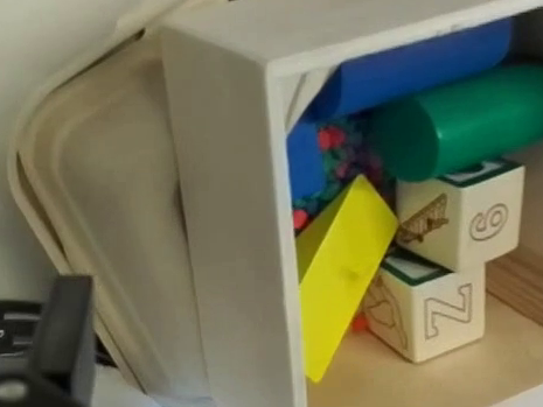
1. please estimate depth for the surface at (235, 183)
22.4 centimetres
2. Which one is closer to the lens, the surface at (437, 44) or the surface at (278, 223), in this image?
the surface at (278, 223)
3. From the viewpoint of this shot, is the surface at (417, 330) under 15 centimetres away? True or false?
false
